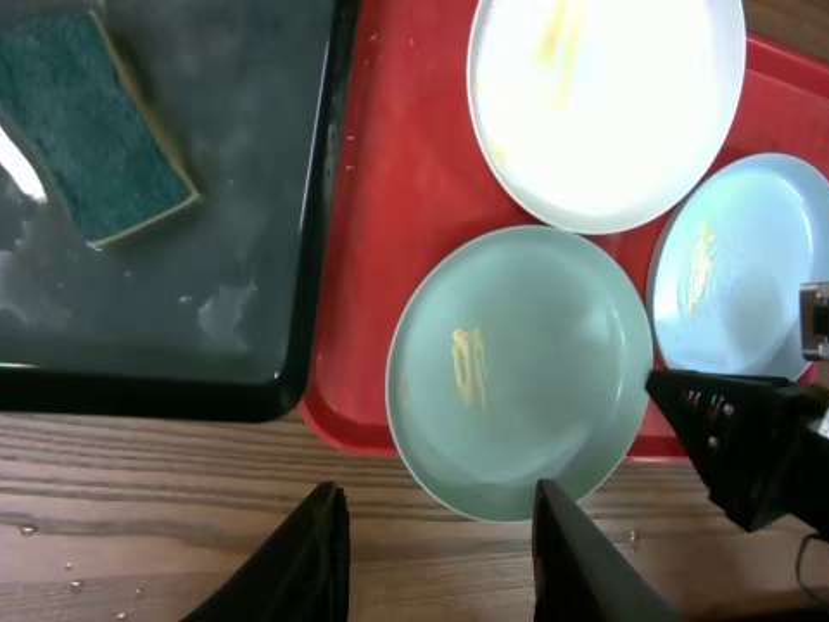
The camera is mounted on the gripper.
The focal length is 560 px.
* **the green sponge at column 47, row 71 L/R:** left
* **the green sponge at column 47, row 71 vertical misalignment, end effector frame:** 6.0 cm up
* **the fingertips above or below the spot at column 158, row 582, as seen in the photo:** above
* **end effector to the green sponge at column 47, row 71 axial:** 18.7 cm
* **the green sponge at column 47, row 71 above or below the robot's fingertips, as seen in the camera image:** above
